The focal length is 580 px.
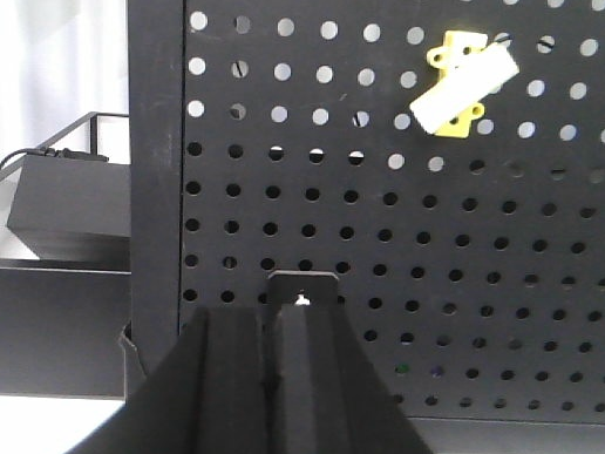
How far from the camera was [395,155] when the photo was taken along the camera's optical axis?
0.757 feet

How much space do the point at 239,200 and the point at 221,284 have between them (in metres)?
0.039

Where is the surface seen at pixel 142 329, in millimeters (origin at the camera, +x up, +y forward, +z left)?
(-44, 247, 68)

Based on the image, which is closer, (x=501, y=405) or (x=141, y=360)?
(x=141, y=360)

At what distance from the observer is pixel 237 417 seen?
0.077m

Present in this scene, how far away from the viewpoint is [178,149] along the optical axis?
21.8 centimetres

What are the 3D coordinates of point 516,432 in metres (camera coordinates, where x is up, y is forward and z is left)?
(-0.095, 0.282, -0.099)

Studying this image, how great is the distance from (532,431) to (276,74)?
0.203 meters

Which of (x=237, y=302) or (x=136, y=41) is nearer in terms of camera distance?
(x=136, y=41)

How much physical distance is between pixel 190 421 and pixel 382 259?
0.584 ft

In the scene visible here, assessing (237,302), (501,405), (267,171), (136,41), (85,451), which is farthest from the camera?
(501,405)

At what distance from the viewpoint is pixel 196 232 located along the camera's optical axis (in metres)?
0.232

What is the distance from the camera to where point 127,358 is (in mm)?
252

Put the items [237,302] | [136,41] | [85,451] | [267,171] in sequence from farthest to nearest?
[237,302], [267,171], [136,41], [85,451]

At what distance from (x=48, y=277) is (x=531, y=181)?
8.56 inches

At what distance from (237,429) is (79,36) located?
0.940 meters

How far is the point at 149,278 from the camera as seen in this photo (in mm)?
238

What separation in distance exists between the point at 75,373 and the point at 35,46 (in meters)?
0.755

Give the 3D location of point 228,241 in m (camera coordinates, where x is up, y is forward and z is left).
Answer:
(-0.006, 0.236, 0.030)

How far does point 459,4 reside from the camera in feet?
0.683

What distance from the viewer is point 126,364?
25.3cm

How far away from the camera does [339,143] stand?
225mm
